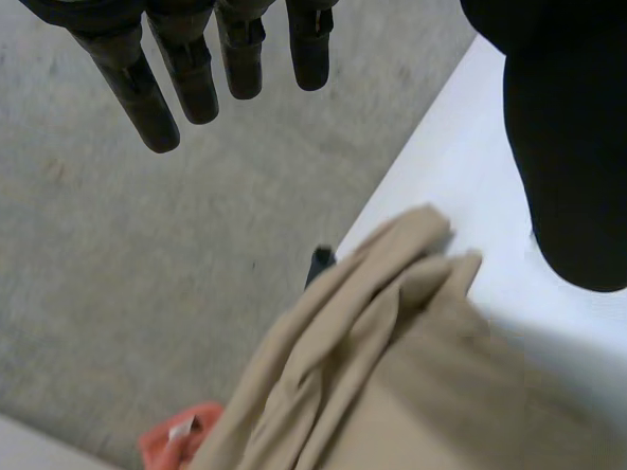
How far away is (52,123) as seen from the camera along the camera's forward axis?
0.58 m

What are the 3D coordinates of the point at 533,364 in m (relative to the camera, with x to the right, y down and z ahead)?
(0.127, 0.075, 0.235)

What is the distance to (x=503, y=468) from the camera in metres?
0.19

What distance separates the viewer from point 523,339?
0.25 metres

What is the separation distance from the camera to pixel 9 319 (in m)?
0.58

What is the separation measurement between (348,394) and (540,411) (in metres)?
0.12

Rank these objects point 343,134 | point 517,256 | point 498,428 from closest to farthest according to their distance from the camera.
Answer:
point 498,428
point 517,256
point 343,134

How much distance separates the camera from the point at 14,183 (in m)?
0.57

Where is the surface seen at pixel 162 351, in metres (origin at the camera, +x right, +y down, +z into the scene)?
(-0.230, 0.179, 0.635)

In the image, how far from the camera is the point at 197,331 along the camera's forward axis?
0.65m

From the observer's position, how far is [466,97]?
598 millimetres

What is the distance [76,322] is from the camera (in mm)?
602

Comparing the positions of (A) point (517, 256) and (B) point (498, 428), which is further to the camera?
(A) point (517, 256)

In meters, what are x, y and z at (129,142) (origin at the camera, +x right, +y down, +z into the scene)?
(-0.269, -0.136, 0.612)

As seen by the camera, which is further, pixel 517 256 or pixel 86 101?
pixel 86 101

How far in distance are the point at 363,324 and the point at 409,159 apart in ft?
1.30

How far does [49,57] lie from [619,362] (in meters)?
0.71

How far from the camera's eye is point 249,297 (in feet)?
2.19

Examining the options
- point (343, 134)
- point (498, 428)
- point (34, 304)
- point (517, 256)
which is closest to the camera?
point (498, 428)

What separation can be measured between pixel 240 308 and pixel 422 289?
1.302 ft

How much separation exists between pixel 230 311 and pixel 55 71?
424mm

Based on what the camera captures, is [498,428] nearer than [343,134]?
Yes

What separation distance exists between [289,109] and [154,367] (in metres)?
0.46
